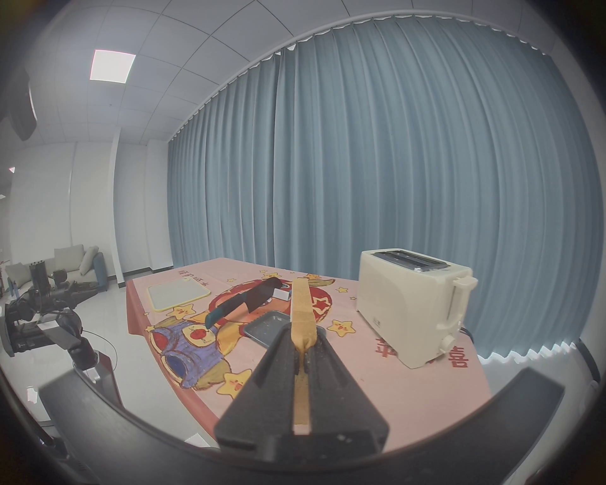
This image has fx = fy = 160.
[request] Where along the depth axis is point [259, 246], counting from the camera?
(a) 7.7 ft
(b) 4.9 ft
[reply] b
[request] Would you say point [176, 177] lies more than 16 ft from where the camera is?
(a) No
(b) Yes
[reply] a
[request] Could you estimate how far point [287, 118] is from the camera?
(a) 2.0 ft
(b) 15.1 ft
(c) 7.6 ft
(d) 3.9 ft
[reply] d
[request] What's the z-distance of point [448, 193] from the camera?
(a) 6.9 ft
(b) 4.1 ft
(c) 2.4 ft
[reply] c
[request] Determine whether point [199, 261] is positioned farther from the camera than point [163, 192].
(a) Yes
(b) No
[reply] b
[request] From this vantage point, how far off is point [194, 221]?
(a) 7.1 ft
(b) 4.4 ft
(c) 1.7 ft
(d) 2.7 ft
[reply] a
